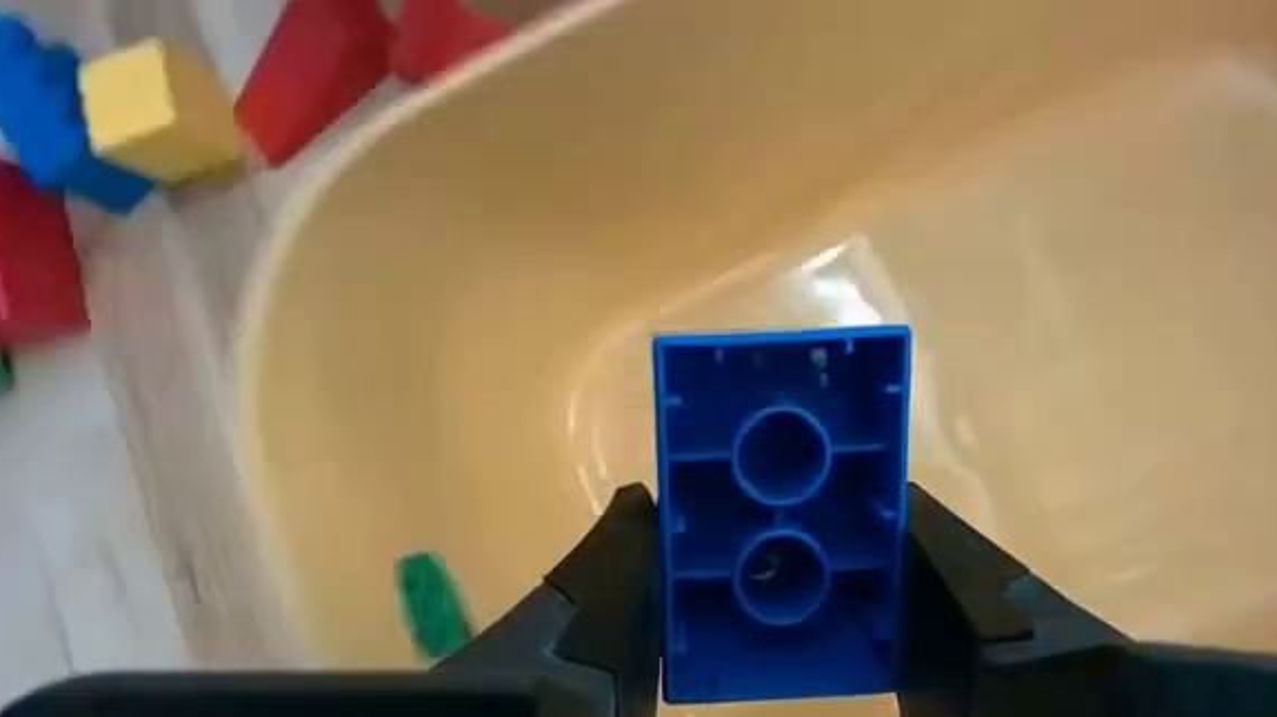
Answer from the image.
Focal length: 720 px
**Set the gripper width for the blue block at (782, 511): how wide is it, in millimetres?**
29 millimetres.

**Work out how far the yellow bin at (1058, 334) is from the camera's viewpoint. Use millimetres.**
208 millimetres.

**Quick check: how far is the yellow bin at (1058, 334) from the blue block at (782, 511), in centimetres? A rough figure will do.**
16 centimetres.

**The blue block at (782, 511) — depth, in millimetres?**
90 millimetres.

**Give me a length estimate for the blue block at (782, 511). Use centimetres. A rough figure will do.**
4 centimetres.

